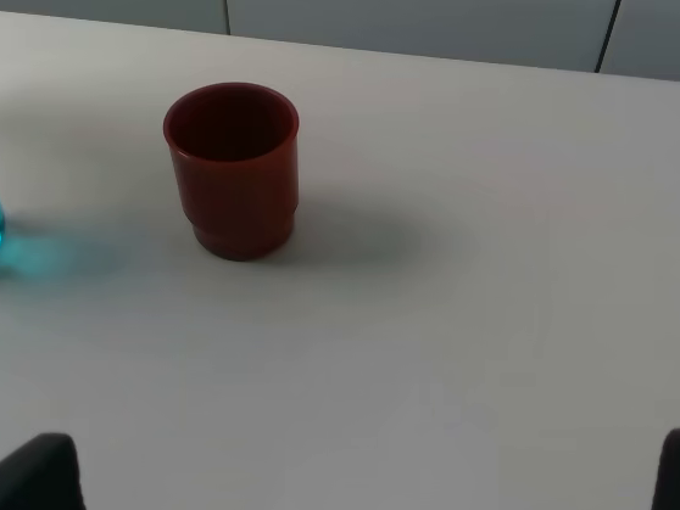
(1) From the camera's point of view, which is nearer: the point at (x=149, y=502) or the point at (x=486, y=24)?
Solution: It's the point at (x=149, y=502).
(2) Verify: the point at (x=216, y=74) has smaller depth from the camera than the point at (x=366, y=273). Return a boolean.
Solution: false
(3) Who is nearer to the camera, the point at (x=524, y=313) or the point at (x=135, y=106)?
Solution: The point at (x=524, y=313) sits closer.
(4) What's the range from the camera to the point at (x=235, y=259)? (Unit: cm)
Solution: The depth is 45.7 centimeters.
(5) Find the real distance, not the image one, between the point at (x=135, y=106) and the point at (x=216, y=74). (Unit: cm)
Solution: 6.8 centimeters
